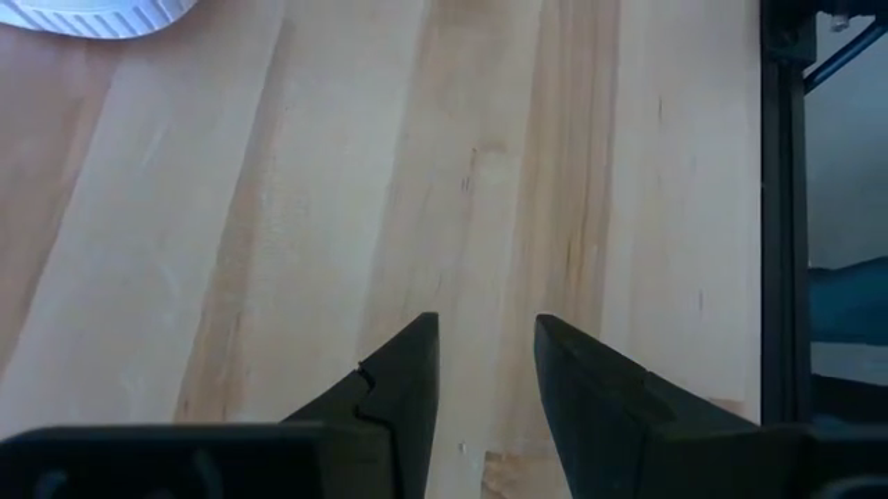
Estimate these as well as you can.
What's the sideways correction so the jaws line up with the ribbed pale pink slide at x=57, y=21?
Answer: left: 129mm
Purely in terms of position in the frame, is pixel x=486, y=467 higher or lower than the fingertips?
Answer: lower
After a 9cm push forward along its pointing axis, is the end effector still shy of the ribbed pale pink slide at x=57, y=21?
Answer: no
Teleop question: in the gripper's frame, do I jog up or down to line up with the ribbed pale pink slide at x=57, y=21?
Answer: up
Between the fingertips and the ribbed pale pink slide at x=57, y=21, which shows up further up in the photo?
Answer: the ribbed pale pink slide at x=57, y=21
